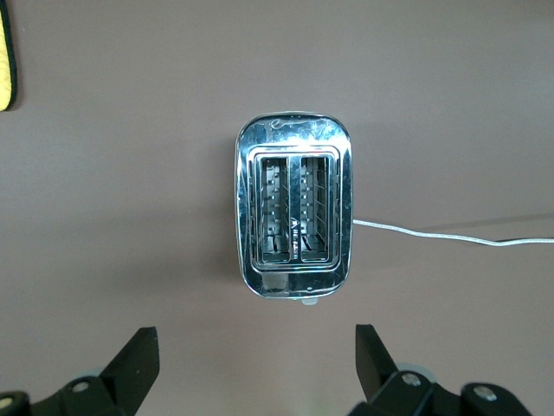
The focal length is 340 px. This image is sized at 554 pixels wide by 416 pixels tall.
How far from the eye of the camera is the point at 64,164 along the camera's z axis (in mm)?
592

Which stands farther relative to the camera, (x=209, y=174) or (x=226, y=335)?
(x=226, y=335)

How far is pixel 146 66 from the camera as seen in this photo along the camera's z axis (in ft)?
1.881

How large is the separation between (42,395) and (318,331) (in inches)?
21.98

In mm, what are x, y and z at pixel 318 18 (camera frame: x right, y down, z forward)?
(67, -329, 574)

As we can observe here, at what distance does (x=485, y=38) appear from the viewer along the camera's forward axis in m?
0.590

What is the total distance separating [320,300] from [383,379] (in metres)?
0.552

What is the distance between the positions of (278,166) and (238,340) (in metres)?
0.373

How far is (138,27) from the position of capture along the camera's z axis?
0.563m

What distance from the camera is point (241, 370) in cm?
66.7

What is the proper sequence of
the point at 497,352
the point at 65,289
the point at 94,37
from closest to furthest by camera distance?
the point at 94,37
the point at 65,289
the point at 497,352

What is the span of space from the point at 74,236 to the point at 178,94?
12.69 inches

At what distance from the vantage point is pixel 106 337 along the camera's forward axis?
64.4 centimetres

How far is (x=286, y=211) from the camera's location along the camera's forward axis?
463 millimetres

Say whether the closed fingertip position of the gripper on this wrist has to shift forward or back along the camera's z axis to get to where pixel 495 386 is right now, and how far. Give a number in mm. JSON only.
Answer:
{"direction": "back", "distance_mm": 64}

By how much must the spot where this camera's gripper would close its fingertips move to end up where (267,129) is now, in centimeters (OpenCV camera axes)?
(-0.3, -16.0, 25.9)

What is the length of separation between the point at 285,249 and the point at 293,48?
34.8 centimetres

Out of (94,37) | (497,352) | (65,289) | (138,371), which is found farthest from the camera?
(497,352)

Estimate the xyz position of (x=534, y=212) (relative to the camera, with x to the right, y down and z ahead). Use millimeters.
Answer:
(495, 7, 642)

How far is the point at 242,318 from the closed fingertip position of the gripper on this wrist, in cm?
51.3

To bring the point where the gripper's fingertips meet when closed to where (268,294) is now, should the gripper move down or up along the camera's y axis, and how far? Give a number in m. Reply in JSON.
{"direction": "down", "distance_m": 0.055}

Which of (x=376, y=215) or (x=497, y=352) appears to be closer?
(x=376, y=215)

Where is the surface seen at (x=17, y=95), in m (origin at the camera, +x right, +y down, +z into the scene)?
(-0.449, -0.195, 0.570)

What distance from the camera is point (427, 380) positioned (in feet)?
0.336

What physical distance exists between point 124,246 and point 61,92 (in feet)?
0.947

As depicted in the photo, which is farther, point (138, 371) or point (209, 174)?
point (209, 174)

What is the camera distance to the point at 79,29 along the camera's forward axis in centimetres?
55.9
